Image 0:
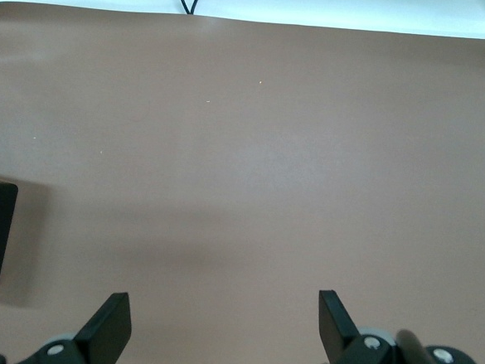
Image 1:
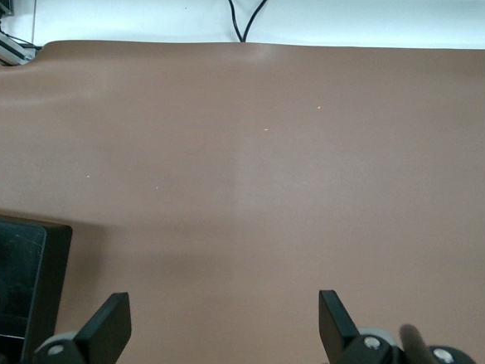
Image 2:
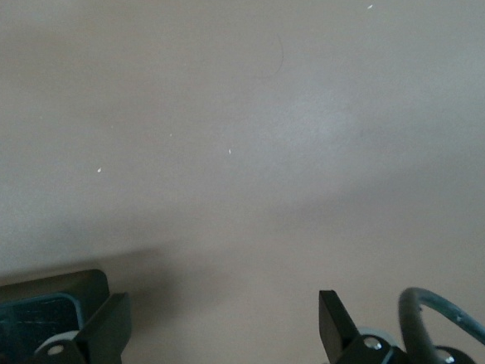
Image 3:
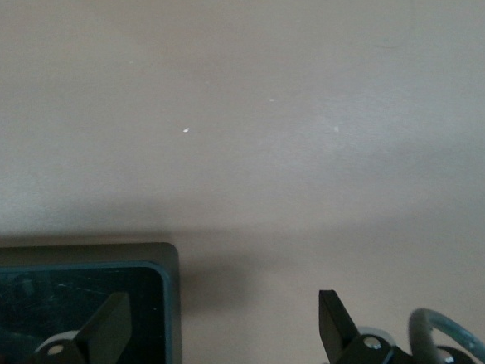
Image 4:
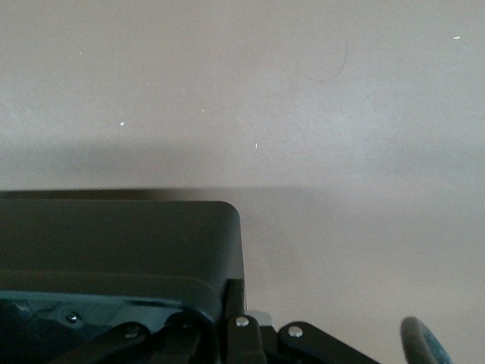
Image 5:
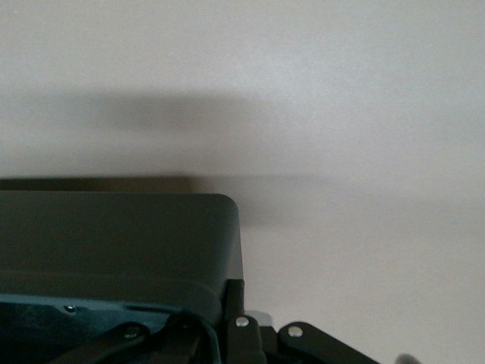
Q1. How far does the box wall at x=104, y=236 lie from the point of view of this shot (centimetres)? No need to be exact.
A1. approximately 15 cm

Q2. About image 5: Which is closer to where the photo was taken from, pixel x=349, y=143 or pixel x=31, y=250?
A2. pixel x=31, y=250

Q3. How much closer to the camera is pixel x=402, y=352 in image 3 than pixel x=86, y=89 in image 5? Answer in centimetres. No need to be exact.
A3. 17 cm

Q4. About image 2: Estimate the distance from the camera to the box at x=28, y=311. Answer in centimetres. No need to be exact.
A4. approximately 32 cm

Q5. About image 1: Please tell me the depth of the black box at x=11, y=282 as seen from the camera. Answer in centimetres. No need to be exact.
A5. approximately 60 cm

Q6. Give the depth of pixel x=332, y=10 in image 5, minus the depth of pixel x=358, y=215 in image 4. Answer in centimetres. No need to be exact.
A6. -9 cm

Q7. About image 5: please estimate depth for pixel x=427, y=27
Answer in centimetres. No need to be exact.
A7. approximately 27 cm

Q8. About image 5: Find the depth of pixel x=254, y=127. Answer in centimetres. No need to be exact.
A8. approximately 29 cm

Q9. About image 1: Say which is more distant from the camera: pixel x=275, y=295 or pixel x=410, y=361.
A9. pixel x=275, y=295

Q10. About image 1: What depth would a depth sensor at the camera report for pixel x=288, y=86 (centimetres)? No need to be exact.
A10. approximately 63 cm

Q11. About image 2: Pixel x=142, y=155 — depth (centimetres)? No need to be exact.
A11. approximately 34 cm

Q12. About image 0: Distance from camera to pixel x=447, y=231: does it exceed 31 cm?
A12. yep

